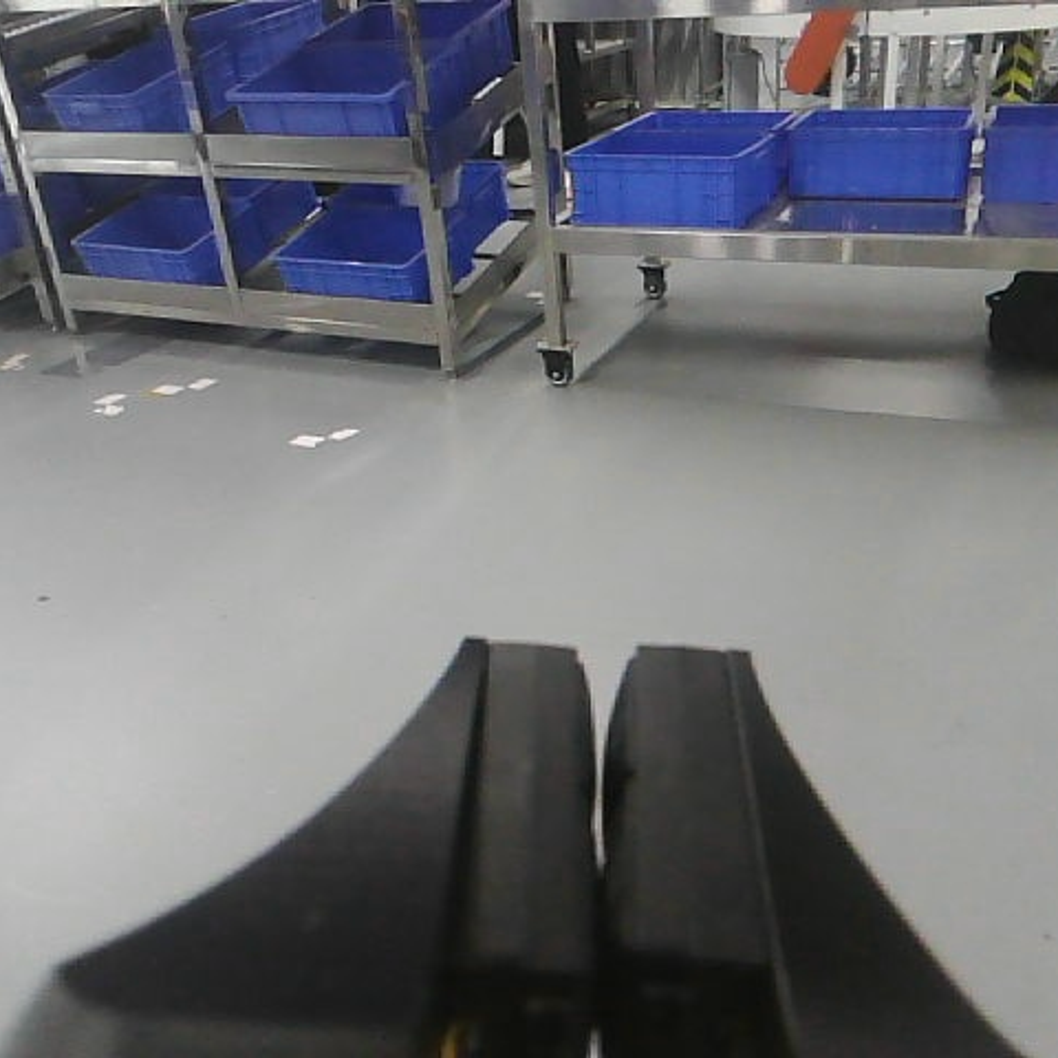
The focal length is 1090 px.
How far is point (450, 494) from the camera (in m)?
2.084
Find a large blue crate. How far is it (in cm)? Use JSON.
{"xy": [909, 153], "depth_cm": 242.8}
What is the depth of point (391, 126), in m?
2.416
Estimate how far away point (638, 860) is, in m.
0.086
